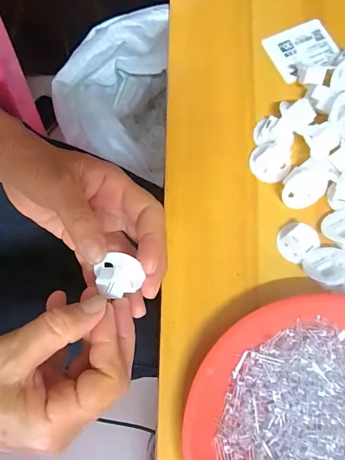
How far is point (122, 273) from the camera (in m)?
0.22
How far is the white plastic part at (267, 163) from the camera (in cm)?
29.8
